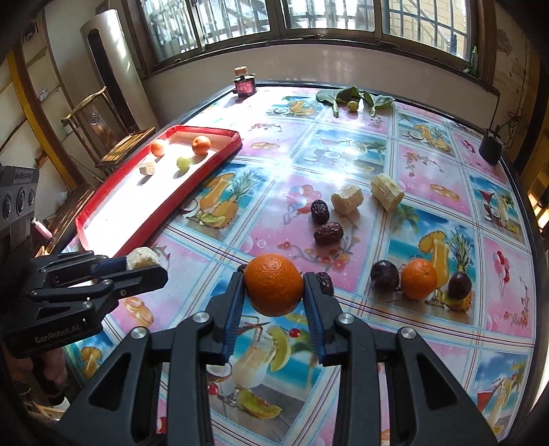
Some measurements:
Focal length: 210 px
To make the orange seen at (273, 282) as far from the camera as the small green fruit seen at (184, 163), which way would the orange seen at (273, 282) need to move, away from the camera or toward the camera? away from the camera
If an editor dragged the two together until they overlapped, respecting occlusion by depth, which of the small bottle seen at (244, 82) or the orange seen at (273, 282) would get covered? the small bottle
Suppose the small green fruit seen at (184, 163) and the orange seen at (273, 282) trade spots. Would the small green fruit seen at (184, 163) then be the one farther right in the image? yes
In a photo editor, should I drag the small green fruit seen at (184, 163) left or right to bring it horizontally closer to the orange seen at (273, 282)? right
